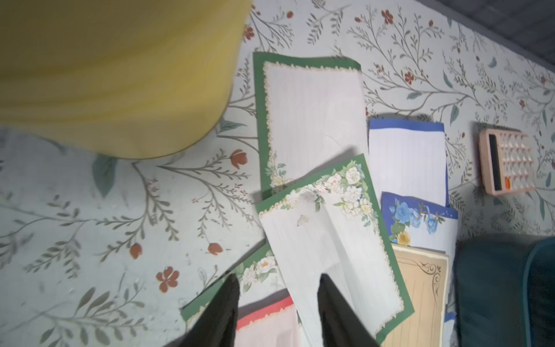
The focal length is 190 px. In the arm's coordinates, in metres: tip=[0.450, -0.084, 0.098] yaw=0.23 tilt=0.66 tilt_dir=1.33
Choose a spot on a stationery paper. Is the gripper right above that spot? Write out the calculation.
Stationery paper: at (322, 222)
Where the gripper would land: (246, 244)
Error right in the picture ≈ 0.075 m
Error up in the picture ≈ 0.016 m
Picture right, in the arm's axes = (cos(yaw), sin(yaw)) = (cos(0.23), sin(0.23)) = (0.974, 0.228)
Picture up, in the arm's axes = (-sin(yaw), cos(yaw)) = (-0.228, 0.974)
Move = error right * picture right + error up * picture up = 0.075 * (0.974, 0.228) + 0.016 * (-0.228, 0.974) = (0.069, 0.033) m
Target = tip + move = (0.450, -0.084) + (0.069, 0.033) = (0.519, -0.051) m
Length of the move = sqrt(0.069^2 + 0.033^2) = 0.076 m
Lined up (within 0.02 m)? 0.076 >= 0.02, so no
